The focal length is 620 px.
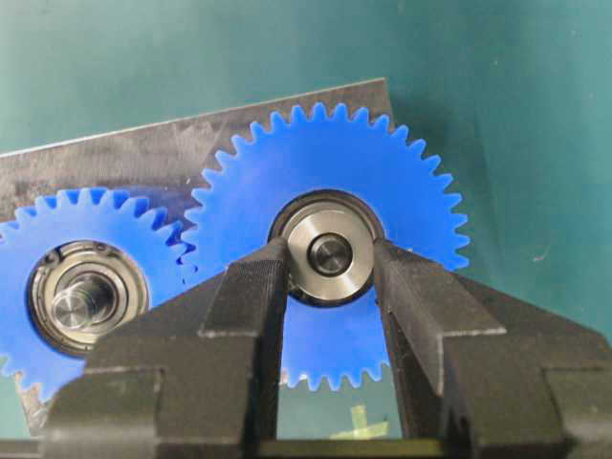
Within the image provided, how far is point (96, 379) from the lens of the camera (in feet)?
0.26

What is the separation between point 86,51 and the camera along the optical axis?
0.23 metres

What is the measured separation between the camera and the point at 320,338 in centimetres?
18.0

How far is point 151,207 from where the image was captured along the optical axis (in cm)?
21.1

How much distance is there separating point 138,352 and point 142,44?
17.4 cm

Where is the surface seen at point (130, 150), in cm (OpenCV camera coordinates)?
(-5.8, -3.0, 21.0)

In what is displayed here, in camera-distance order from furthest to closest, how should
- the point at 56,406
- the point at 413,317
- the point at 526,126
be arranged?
the point at 526,126 > the point at 413,317 > the point at 56,406

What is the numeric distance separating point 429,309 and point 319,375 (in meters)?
0.08

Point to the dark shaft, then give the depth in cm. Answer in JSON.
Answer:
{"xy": [332, 256], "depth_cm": 16.6}

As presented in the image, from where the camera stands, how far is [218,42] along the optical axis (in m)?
0.23

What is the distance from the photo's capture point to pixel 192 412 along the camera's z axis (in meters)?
0.08

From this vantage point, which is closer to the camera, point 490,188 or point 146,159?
point 146,159

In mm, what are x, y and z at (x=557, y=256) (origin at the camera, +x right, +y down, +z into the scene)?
(102, 7, 249)

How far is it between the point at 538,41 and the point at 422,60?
46 mm

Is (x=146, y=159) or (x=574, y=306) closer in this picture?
(x=146, y=159)

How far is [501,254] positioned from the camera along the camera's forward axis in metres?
0.25

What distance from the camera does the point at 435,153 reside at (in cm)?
24.2

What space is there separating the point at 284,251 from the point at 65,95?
0.438 ft

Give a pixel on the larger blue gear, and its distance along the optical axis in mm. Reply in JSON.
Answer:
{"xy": [402, 172], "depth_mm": 178}

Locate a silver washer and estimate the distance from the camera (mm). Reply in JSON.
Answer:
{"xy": [303, 252], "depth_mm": 172}
